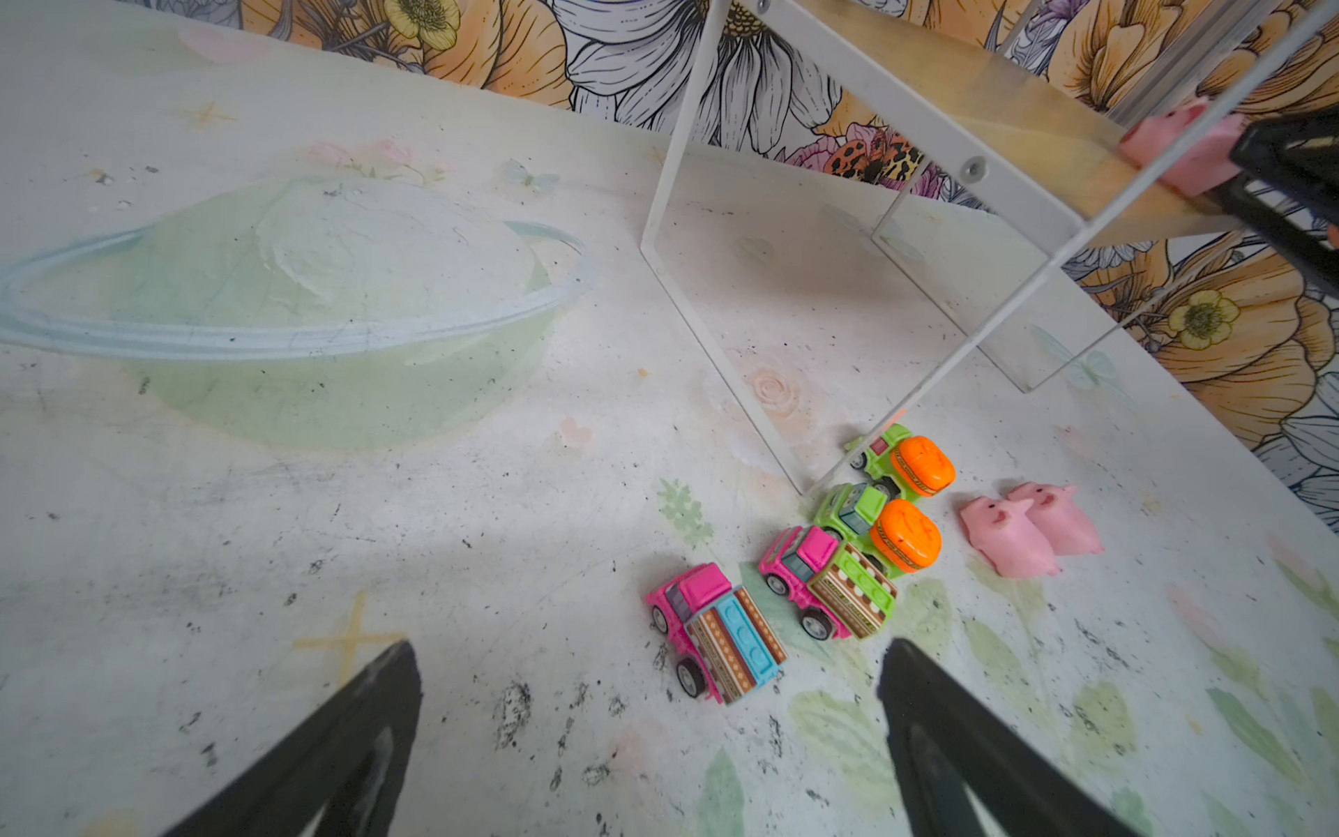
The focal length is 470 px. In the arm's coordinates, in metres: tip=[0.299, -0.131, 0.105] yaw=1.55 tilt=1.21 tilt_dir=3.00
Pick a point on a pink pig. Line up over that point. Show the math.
Pink pig: at (1062, 521)
Spot straight below the gripper: (568, 747)
Offset right in the picture ≈ 0.280 m
Offset up in the picture ≈ 0.111 m
Picture right, in the arm's axes = (cos(yaw), sin(yaw)) = (cos(1.55), sin(1.55)) = (0.021, 1.000)
Picture up, in the arm's axes = (-sin(yaw), cos(yaw)) = (-1.000, 0.021)
Move = offset right · picture right + offset up · picture up = 0.280 · (0.021, 1.000) + 0.111 · (-1.000, 0.021) = (-0.105, 0.282) m
Goal = tip + move = (0.299, -0.131) + (-0.105, 0.282) = (0.194, 0.151) m
Distance to move = √((-0.105)² + 0.282²) = 0.301 m
Lined up to begin with (within 0.02 m)? 0.301 ≥ 0.02, so no
